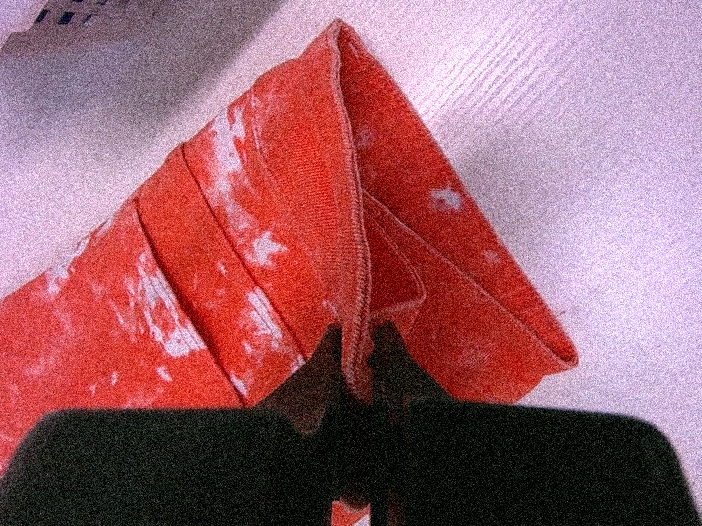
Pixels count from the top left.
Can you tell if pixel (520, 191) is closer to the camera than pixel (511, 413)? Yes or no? no
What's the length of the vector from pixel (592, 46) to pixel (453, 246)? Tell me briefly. I'd say 9.7 cm.
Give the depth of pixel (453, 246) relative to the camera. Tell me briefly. The depth is 19.8 cm.
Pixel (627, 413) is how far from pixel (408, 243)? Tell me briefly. Best guess: 13.7 cm.
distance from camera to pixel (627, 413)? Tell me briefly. That's 20.8 cm.
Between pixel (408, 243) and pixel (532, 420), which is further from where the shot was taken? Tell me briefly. It would be pixel (408, 243).
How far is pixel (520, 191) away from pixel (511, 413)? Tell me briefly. Somewhere around 17.5 cm.
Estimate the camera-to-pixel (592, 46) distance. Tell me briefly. That's 17.0 cm.
